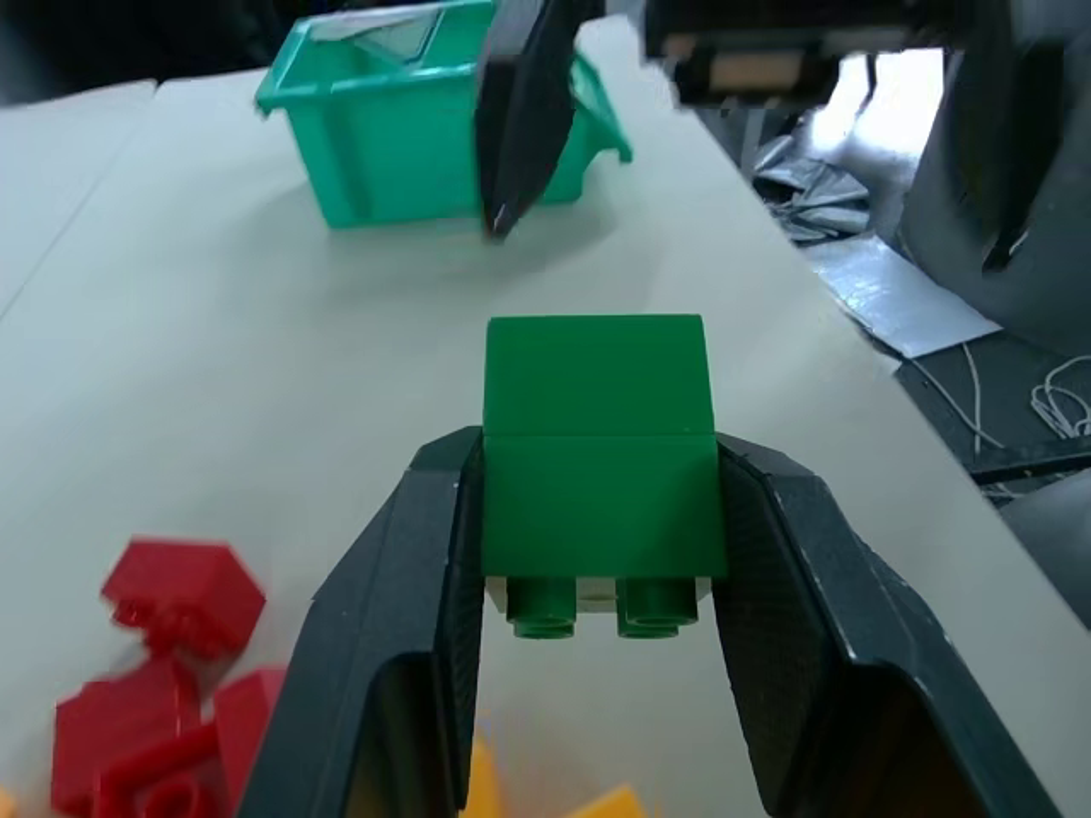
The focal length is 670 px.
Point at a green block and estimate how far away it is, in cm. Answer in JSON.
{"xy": [597, 375], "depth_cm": 9.5}
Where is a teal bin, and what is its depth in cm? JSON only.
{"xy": [362, 149], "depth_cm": 34.0}
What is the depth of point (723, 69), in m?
0.161
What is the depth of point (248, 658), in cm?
19.3
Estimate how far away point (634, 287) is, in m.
0.309
